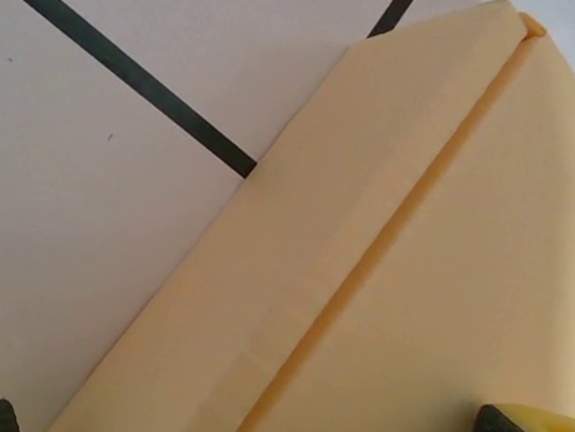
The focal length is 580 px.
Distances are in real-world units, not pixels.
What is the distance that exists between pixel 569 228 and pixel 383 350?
3.8 cm

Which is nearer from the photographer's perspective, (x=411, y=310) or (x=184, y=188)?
(x=411, y=310)

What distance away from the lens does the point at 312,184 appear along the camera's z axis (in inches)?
3.61

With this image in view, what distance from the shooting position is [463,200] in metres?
0.087

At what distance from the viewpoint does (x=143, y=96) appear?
10.0cm

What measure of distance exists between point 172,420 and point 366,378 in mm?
28

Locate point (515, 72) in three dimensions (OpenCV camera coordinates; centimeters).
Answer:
(3.3, -2.1, 8.7)

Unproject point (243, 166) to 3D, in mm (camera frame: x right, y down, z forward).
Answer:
(-9, -9, 111)

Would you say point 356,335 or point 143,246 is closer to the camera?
point 356,335

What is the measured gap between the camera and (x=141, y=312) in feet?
0.346

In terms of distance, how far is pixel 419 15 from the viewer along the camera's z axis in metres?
0.125

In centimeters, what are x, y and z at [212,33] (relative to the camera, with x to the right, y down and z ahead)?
(-1.4, -3.3, 10.4)

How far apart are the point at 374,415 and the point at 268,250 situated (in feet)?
0.093

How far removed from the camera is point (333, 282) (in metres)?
0.079

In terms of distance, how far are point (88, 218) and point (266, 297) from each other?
0.039m

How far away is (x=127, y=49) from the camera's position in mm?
97

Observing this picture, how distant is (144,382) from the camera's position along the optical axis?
0.088m

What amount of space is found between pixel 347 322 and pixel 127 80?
0.055 metres

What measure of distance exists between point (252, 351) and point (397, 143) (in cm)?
3.5

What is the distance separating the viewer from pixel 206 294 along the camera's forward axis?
0.303ft

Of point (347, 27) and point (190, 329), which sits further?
point (347, 27)
